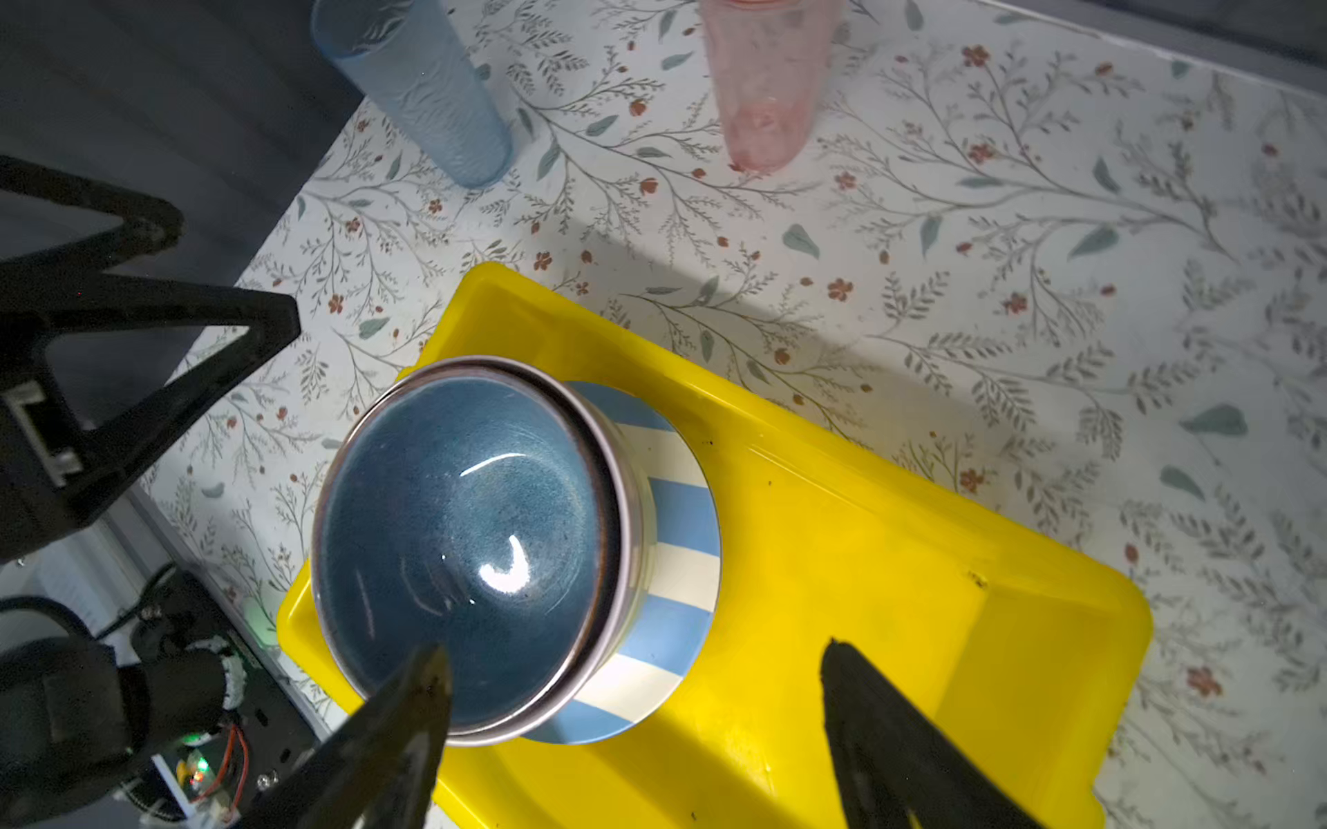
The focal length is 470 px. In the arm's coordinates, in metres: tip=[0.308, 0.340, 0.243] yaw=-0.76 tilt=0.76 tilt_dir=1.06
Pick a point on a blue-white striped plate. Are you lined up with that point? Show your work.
Blue-white striped plate: pixel (643, 671)
Going straight down, the gripper lands at: (708, 585)
Gap right in the picture: about -0.039 m
Gap up in the picture: about -0.044 m
Picture right, in the arm's axes = (cos(yaw), sin(yaw)) = (cos(-0.76), sin(-0.76)) = (0.725, -0.689)
Picture up, in the arm's axes = (-sin(yaw), cos(yaw)) = (0.689, 0.725)
Move = gap right * picture right + gap up * picture up = -0.039 * (0.725, -0.689) + (-0.044) * (0.689, 0.725) = (-0.059, -0.005) m
Goal = tip + move = (0.308, 0.340) + (-0.059, -0.005) = (0.249, 0.335) m
Length of the move = sqrt((-0.059)^2 + (-0.005)^2) = 0.059 m
Lined up (within 0.02 m)? 0.059 >= 0.02, so no
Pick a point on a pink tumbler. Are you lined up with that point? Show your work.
Pink tumbler: pixel (767, 39)
Going straight down, the gripper lands at: (708, 585)
Gap right in the picture: about 0.051 m
Gap up in the picture: about 0.263 m
Picture right, in the arm's axes = (cos(yaw), sin(yaw)) = (cos(-0.76), sin(-0.76)) = (0.725, -0.689)
Picture up, in the arm's axes = (-sin(yaw), cos(yaw)) = (0.689, 0.725)
Move = gap right * picture right + gap up * picture up = 0.051 * (0.725, -0.689) + 0.263 * (0.689, 0.725) = (0.218, 0.156) m
Goal = tip + move = (0.308, 0.340) + (0.218, 0.156) = (0.526, 0.496) m
Length of the move = sqrt(0.218^2 + 0.156^2) = 0.268 m
Lined up (within 0.02 m)? 0.268 >= 0.02, so no
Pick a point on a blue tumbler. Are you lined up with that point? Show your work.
Blue tumbler: pixel (394, 47)
Going straight down, the gripper lands at: (708, 585)
Gap right in the picture: about -0.173 m
Gap up in the picture: about 0.303 m
Picture right, in the arm's axes = (cos(yaw), sin(yaw)) = (cos(-0.76), sin(-0.76)) = (0.725, -0.689)
Picture up, in the arm's axes = (-sin(yaw), cos(yaw)) = (0.689, 0.725)
Move = gap right * picture right + gap up * picture up = -0.173 * (0.725, -0.689) + 0.303 * (0.689, 0.725) = (0.083, 0.339) m
Goal = tip + move = (0.308, 0.340) + (0.083, 0.339) = (0.391, 0.679) m
Length of the move = sqrt(0.083^2 + 0.339^2) = 0.349 m
Lined up (within 0.02 m)? 0.349 >= 0.02, so no
